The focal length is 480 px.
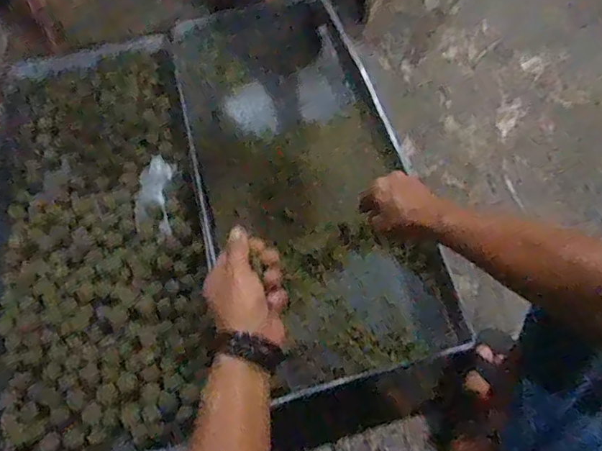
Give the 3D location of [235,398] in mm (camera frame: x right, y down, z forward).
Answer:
(-52, 132, 385)

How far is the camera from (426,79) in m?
1.05

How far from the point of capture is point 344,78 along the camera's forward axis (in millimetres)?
1013

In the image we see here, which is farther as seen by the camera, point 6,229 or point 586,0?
point 586,0

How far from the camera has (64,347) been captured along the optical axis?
791 millimetres

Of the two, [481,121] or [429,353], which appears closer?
[429,353]

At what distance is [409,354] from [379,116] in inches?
17.32

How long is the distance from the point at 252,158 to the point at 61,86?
44.8 centimetres

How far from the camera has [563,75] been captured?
106.8cm

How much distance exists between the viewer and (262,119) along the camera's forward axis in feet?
3.28

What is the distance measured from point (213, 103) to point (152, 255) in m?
0.35

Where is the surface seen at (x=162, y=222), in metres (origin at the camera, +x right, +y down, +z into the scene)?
(-0.256, -0.008, 0.880)

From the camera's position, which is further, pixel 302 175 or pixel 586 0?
pixel 586 0

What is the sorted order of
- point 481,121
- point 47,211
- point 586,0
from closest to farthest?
point 47,211, point 481,121, point 586,0

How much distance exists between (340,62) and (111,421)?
2.629 feet

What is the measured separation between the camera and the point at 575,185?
947 mm

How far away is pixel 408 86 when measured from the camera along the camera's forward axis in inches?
41.25

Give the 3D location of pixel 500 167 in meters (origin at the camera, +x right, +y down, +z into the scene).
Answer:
(0.391, -0.118, 0.954)

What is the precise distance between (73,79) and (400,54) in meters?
0.72

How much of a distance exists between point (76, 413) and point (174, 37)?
0.78 meters

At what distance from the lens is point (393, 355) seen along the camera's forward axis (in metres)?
0.81

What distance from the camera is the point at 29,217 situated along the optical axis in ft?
2.87

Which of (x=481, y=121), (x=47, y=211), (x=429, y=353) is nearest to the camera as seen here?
(x=429, y=353)
